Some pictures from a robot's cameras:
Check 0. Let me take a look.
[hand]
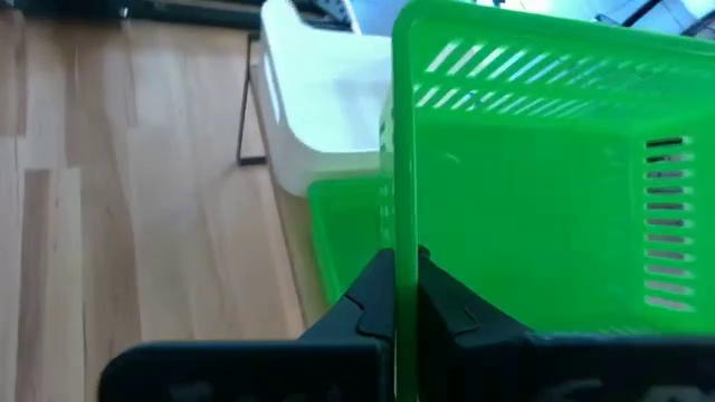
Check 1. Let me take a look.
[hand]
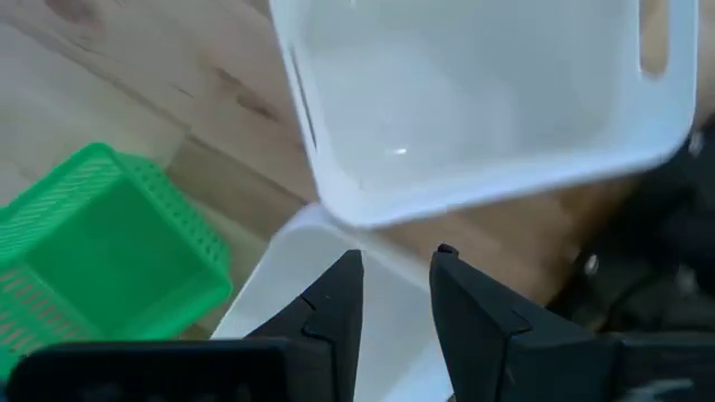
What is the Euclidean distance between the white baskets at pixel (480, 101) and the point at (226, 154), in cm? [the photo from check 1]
18.1 centimetres.
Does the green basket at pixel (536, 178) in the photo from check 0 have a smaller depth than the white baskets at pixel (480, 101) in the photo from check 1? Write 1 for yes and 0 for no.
1
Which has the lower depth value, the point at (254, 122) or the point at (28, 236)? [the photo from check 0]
The point at (28, 236).
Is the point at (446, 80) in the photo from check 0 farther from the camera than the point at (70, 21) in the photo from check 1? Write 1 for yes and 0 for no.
0
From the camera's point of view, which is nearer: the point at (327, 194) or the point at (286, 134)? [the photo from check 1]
The point at (327, 194).
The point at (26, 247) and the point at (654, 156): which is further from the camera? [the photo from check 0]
The point at (26, 247).
